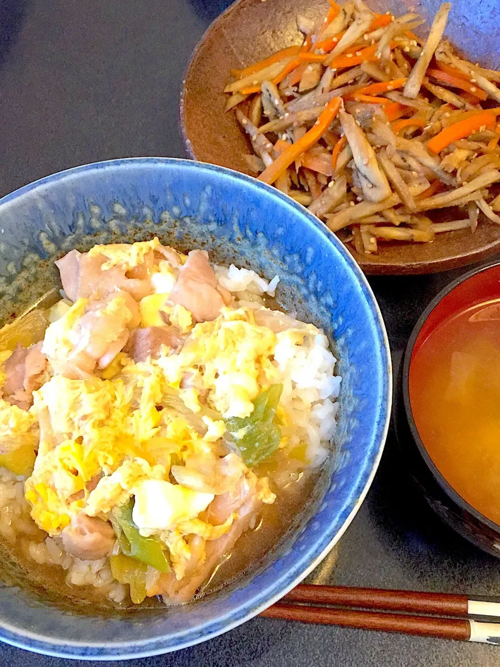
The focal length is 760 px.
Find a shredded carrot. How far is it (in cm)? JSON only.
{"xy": [301, 143], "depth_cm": 34.0}
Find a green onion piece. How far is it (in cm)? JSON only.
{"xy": [258, 428], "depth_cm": 26.3}
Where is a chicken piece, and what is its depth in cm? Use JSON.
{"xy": [218, 545], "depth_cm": 25.9}
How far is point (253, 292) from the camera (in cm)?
30.9
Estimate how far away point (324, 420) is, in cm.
27.9
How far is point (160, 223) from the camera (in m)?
0.30
